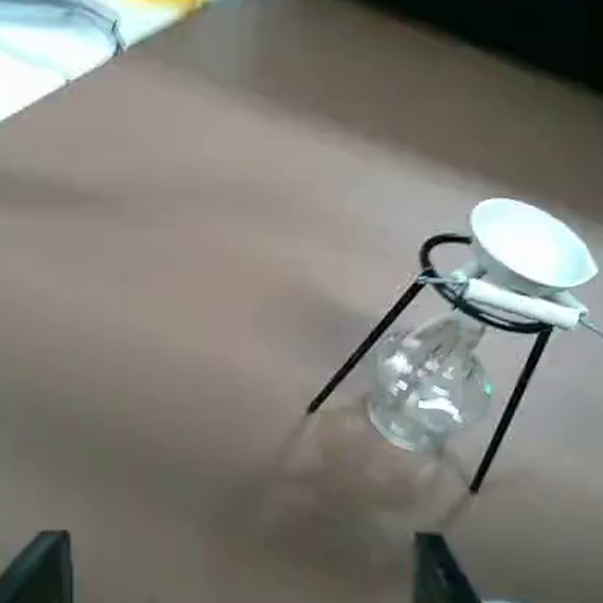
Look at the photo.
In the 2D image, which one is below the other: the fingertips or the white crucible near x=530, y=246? The fingertips.
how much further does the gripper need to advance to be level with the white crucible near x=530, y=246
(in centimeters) 14.4 centimeters.
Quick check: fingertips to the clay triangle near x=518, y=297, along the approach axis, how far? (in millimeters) 130 millimeters.
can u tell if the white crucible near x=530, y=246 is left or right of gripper Right.
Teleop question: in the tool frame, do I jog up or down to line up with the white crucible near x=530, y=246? Up.
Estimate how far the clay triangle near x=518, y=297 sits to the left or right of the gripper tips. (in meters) Right 0.121 meters.
